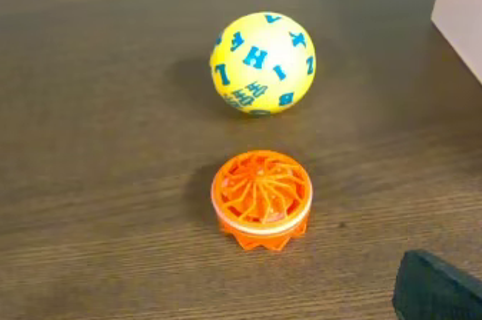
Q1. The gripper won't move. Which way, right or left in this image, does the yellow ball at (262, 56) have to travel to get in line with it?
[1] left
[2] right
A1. 1

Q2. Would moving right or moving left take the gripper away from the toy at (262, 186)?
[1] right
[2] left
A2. 2

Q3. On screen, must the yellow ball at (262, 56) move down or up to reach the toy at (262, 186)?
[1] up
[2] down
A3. 2

